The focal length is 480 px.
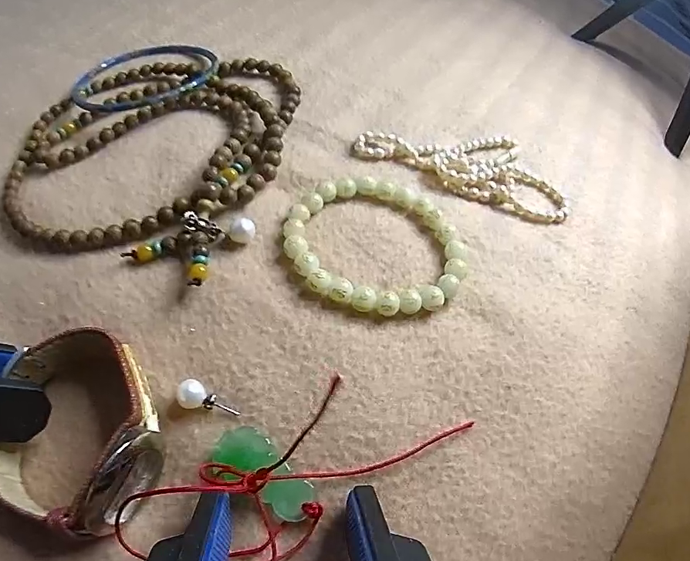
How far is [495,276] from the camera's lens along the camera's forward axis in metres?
0.165

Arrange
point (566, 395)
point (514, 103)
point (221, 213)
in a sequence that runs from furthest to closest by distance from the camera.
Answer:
point (514, 103) > point (221, 213) > point (566, 395)

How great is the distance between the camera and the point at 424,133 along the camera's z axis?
0.203 metres

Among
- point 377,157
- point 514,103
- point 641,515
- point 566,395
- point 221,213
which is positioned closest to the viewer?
point 641,515

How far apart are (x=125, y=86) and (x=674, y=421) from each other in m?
0.276

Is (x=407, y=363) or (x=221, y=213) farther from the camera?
(x=221, y=213)

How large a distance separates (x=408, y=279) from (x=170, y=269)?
0.079m

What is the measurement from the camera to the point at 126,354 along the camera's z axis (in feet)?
0.384

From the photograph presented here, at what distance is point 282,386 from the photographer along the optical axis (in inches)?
5.30

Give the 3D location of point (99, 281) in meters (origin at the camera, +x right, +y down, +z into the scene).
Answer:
(-0.082, -0.002, 0.147)

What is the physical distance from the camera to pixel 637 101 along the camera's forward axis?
0.269m

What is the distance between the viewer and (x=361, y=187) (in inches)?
6.93

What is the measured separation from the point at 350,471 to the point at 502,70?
0.234 meters

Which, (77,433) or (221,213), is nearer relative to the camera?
(77,433)

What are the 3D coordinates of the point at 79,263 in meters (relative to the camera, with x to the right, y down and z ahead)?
(-0.092, -0.009, 0.149)

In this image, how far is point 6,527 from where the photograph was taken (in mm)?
100

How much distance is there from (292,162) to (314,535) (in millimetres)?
135

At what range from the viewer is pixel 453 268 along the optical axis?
158mm

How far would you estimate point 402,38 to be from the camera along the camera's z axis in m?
0.250

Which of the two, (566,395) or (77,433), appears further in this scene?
(566,395)

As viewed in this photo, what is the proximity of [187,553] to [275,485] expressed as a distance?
0.041 metres

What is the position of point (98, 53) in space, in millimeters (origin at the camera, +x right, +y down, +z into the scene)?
(-132, -137, 223)

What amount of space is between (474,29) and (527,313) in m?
0.211
